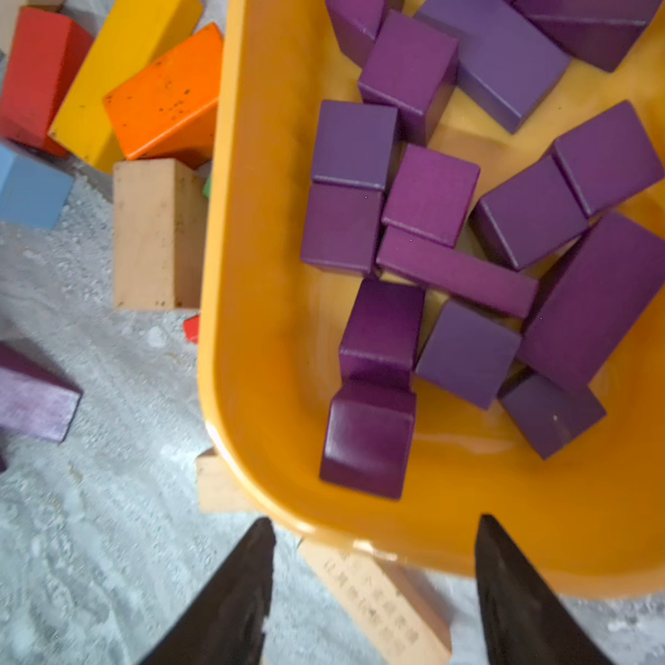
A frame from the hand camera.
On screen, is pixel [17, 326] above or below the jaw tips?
Above.

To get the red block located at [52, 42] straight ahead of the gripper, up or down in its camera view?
Up.

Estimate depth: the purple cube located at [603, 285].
13.1 cm.

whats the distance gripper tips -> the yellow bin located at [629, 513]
8.4 cm.

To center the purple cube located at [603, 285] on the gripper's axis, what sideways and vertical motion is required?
Right 8.1 cm, up 4.1 cm.

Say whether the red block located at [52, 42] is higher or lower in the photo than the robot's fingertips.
Higher.

